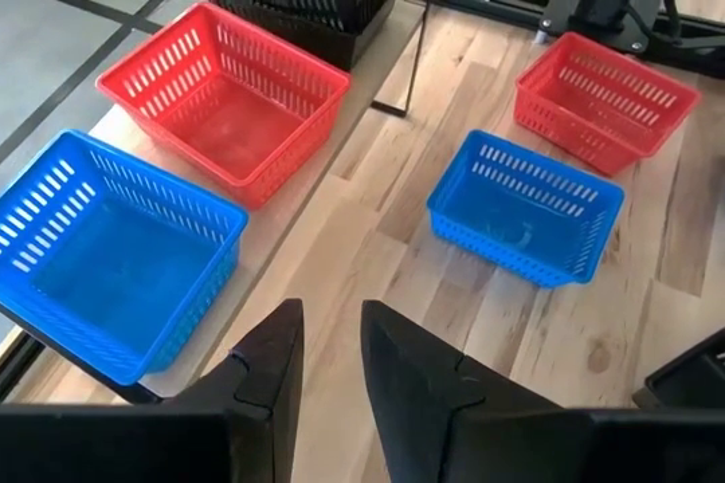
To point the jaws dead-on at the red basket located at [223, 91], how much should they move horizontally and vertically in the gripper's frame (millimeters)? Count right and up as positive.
-77, 52
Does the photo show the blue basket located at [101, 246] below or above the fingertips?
Above
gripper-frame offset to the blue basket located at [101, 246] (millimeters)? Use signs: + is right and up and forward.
-156, -53, 200
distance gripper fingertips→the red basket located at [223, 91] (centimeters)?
31.4
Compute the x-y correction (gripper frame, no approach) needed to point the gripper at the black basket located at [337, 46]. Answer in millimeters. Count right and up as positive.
18, 86
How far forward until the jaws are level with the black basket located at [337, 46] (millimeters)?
277
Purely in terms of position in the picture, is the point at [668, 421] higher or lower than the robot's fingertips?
Lower
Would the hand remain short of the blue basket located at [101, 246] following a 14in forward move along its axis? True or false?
False
